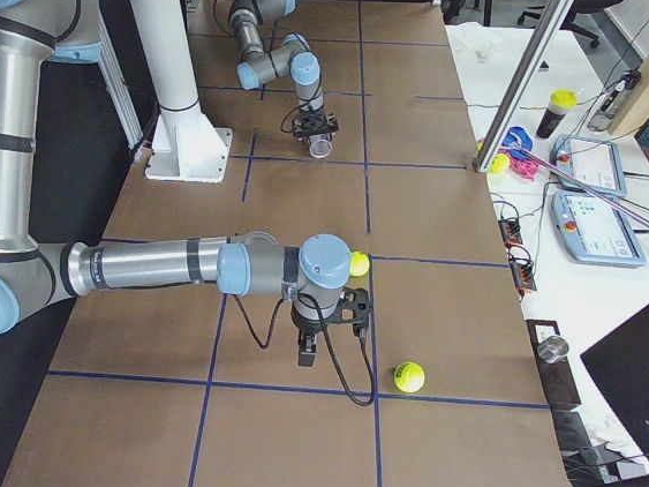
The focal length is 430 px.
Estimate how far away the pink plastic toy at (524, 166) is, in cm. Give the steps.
Edge pixels: (511, 160), (536, 173)
Actual span ≈ 10.4 cm
Span in pixels = √((536 - 511)² + (173 - 160)²) = 28 px
Depth = focal length × actual span / span in pixels = 430 × 10.4 / 28 = 159.7 cm
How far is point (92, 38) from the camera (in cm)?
66.9
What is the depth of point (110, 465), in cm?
91.8
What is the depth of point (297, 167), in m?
1.448
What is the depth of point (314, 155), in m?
1.477
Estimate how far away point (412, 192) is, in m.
1.389
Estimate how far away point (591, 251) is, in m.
1.343
